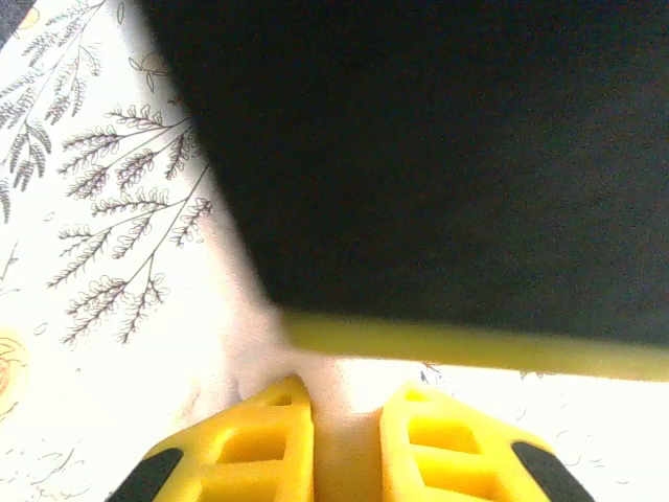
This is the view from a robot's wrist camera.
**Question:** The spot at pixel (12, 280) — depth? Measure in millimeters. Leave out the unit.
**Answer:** 129

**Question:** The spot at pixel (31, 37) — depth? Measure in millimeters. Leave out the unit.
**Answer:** 159

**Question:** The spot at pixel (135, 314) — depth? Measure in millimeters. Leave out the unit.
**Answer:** 125

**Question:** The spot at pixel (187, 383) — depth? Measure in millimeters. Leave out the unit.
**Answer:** 118

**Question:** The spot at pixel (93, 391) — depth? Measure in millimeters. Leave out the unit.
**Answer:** 118

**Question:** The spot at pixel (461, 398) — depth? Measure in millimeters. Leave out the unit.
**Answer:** 115

